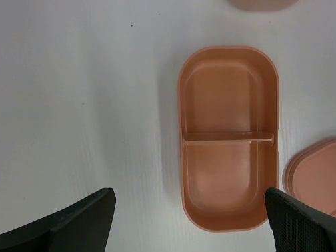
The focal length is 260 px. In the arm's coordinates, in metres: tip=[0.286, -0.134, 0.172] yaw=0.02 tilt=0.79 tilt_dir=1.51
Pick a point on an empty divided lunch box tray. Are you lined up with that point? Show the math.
Empty divided lunch box tray: at (229, 136)
Where the gripper would land, going straight down: (178, 165)
Error right in the image ≈ 0.057 m
Error up in the image ≈ 0.034 m
Image right, in the arm's axes = (cos(yaw), sin(yaw)) = (cos(0.02), sin(0.02)) = (1.000, 0.020)
Image up, in the arm's axes = (-sin(yaw), cos(yaw)) = (-0.020, 1.000)
Move = error right × image right + error up × image up = 0.057 × (1.000, 0.020) + 0.034 × (-0.020, 1.000) = (0.056, 0.035) m
New position = tip + move = (0.286, -0.134) + (0.056, 0.035) = (0.342, -0.099) m
Distance to move = √(0.056² + 0.035²) = 0.066 m
Lined up (within 0.02 m)? 0.066 ≥ 0.02, so no
